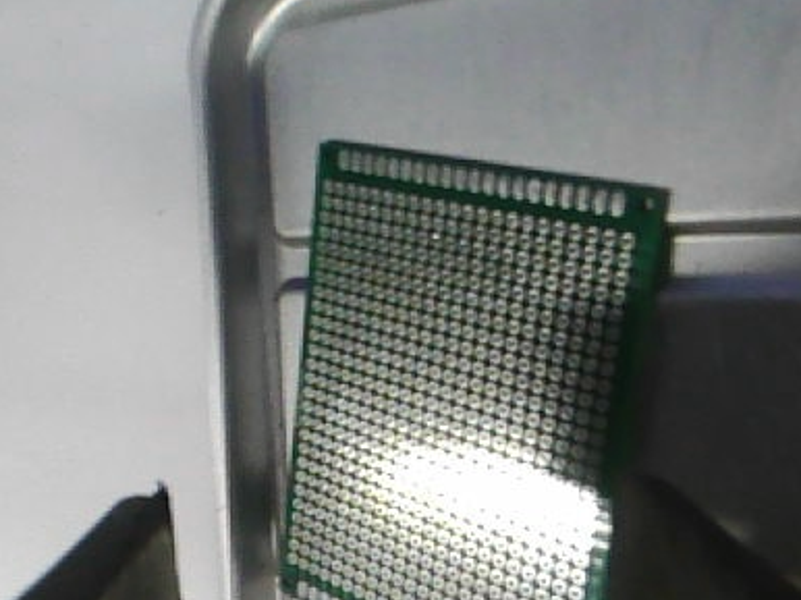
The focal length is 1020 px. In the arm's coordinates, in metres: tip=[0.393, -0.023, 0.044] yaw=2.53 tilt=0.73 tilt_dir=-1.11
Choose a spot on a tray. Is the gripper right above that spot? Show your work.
Tray: at (772, 17)
Where the gripper would land: (558, 499)
Gap right in the picture ~ 0.030 m
Gap up in the picture ~ 0.063 m
Picture right, in the arm's axes = (cos(yaw), sin(yaw)) = (cos(2.53), sin(2.53)) = (-0.819, 0.574)
Picture up, in the arm's axes = (-sin(yaw), cos(yaw)) = (-0.574, -0.819)
Move = gap right * picture right + gap up * picture up = 0.030 * (-0.819, 0.574) + 0.063 * (-0.574, -0.819) = (-0.061, -0.034) m
Target = tip + move = (0.393, -0.023) + (-0.061, -0.034) = (0.332, -0.057) m
Length of the move = sqrt((-0.061)**2 + (-0.034)**2) = 0.070 m
Lined up (within 0.02 m)? 0.070 >= 0.02, so no
